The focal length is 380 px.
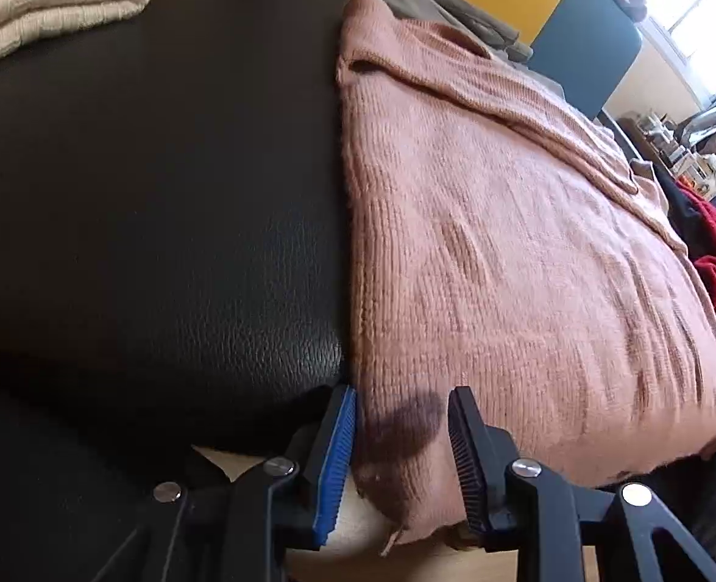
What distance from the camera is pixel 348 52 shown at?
23.5 centimetres

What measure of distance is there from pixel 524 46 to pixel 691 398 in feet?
3.326

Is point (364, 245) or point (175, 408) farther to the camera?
point (364, 245)

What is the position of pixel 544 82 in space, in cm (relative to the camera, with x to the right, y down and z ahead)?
(47.3, -55.6, 79.6)

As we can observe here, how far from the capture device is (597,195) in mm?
301

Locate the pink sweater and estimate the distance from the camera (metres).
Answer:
(507, 261), 0.179 metres

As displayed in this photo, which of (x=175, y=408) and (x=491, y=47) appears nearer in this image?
(x=175, y=408)

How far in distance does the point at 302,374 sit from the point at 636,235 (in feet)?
1.187

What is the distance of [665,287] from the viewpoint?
273 millimetres

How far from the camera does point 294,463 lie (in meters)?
0.081

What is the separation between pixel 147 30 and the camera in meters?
0.194

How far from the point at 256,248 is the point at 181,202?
0.123ft

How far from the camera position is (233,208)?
14.6 cm

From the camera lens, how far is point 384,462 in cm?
11.8

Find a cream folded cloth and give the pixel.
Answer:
[26,11]

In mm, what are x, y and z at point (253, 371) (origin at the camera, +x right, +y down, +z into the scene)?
(-34, 25, 116)

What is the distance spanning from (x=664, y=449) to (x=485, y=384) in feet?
0.708

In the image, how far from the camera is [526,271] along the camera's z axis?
182 millimetres
